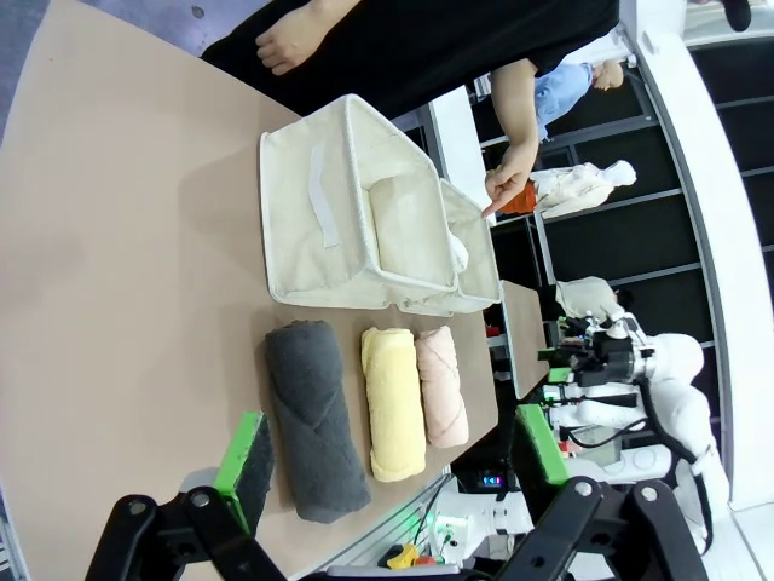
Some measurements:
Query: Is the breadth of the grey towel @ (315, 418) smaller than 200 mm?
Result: Yes
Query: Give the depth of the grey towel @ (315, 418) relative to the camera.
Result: Roughly 0.42 m
